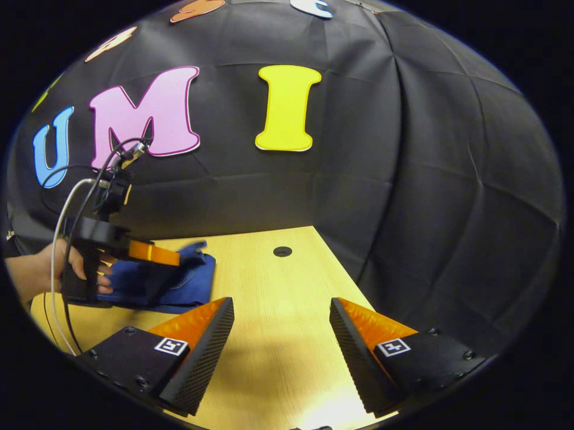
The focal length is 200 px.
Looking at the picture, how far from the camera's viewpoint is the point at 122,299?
10.75 inches

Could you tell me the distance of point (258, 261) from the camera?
1.617ft

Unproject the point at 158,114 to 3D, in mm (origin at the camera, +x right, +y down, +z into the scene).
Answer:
(-326, -302, 348)

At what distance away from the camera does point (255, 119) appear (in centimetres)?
43.1

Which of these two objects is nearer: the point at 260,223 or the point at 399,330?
the point at 399,330

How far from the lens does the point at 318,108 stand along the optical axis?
44.6cm

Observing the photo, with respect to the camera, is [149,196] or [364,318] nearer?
[364,318]

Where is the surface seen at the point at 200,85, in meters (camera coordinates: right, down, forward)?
(-0.214, -0.384, 0.346)

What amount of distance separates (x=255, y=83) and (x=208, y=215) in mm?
452

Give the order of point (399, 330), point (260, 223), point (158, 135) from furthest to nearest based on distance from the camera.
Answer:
point (260, 223)
point (158, 135)
point (399, 330)

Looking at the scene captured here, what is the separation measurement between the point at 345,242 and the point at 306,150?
0.382 meters

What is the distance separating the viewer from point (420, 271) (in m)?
0.470

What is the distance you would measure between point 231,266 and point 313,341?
30.1 centimetres

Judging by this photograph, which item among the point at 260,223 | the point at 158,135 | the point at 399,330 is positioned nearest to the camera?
the point at 399,330

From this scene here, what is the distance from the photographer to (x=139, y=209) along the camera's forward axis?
473 mm

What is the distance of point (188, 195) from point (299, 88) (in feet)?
1.508

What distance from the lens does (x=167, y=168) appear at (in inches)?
16.93

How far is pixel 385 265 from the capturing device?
58.1 centimetres

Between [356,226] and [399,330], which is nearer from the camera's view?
[399,330]

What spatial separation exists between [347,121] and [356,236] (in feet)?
1.409

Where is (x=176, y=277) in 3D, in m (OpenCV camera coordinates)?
(-0.256, 0.164, 0.368)

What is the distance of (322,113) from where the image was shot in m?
0.454

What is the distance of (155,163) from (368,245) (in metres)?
0.740
